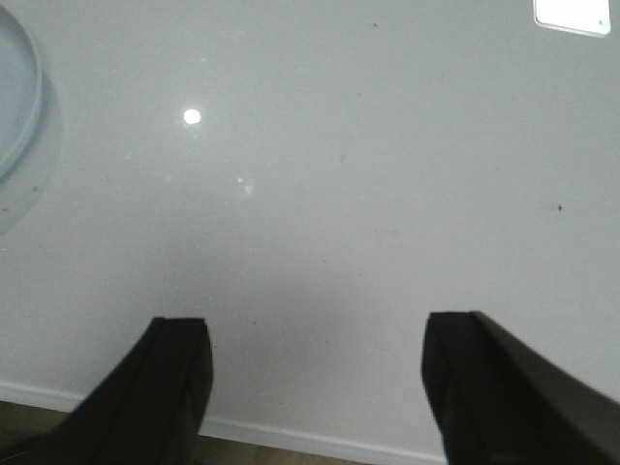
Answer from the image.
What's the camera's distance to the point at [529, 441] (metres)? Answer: 0.076 metres
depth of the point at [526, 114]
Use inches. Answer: 14.0 inches
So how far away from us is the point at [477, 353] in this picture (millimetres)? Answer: 96 millimetres
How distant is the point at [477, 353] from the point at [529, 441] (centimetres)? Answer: 2.1 centimetres
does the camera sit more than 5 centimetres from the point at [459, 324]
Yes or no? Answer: yes
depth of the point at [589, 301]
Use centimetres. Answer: 30.8 centimetres
